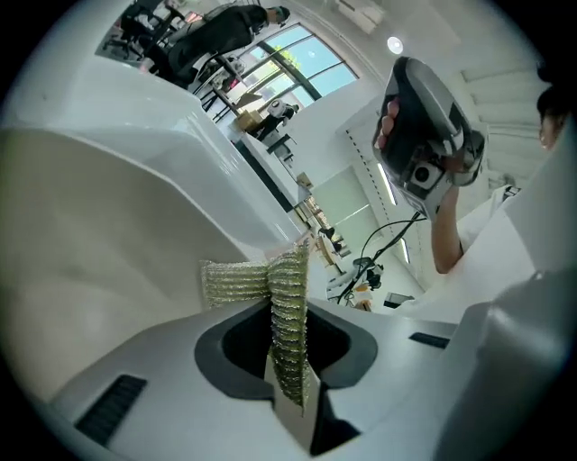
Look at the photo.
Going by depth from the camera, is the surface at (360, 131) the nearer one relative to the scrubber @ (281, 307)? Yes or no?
no

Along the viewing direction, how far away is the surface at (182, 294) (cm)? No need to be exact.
9 cm

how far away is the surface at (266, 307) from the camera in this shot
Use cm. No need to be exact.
9 cm

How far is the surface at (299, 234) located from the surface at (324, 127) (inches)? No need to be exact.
176 in

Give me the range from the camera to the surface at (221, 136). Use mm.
196 mm

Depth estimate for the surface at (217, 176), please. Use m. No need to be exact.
0.17 m

